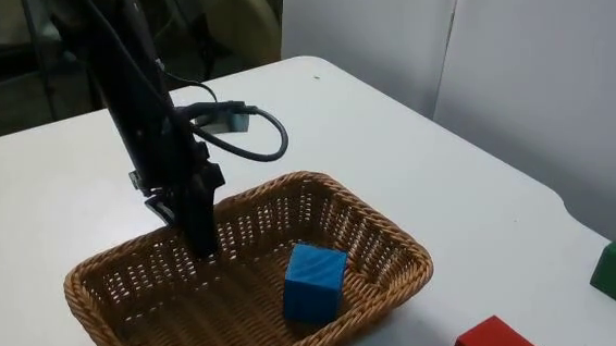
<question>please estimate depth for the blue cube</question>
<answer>58.6cm</answer>
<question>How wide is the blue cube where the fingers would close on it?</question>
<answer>4.9cm</answer>
